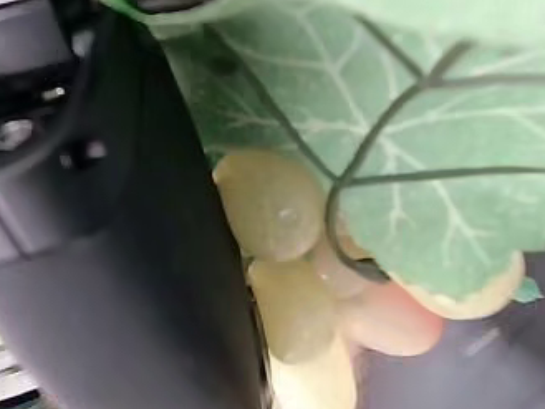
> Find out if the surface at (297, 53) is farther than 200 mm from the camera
No
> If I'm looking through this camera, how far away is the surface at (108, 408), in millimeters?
The camera is 68 mm from the surface at (108, 408).
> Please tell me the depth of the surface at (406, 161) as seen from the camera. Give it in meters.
It's roughly 0.092 m from the lens.
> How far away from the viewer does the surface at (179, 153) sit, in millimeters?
That's 64 mm.
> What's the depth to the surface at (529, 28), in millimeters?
Roughly 69 mm.
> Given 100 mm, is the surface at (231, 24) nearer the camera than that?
Yes
